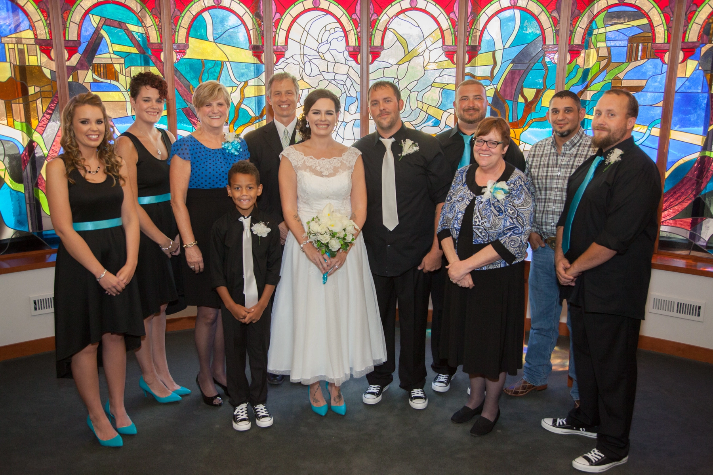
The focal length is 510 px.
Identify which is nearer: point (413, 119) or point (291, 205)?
point (291, 205)

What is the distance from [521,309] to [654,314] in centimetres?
222

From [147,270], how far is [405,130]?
1837 mm

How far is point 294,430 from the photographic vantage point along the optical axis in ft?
10.1

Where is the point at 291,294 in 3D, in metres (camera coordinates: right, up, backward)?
(-0.40, -0.35, -3.10)

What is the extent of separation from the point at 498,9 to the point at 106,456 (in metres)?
4.76

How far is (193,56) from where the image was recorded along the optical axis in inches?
186

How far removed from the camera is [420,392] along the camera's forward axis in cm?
343

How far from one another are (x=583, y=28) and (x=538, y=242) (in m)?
2.41

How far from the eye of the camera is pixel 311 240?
9.66 ft

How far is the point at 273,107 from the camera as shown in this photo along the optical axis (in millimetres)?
3523

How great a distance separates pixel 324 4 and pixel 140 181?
283cm

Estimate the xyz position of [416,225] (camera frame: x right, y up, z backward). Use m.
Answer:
(0.38, 0.08, -3.28)

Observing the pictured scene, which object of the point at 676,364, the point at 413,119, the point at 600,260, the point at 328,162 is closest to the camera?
the point at 600,260

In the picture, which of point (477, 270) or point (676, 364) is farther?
point (676, 364)

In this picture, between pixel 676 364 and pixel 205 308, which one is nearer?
pixel 205 308

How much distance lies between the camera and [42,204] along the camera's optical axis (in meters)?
4.36

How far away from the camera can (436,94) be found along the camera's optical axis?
197 inches

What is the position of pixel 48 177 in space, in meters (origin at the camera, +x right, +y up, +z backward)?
(-1.54, 0.30, -2.54)

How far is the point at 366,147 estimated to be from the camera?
3318 mm

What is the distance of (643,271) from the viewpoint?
8.39ft

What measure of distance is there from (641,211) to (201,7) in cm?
413

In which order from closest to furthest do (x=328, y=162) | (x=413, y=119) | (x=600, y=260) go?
1. (x=600, y=260)
2. (x=328, y=162)
3. (x=413, y=119)
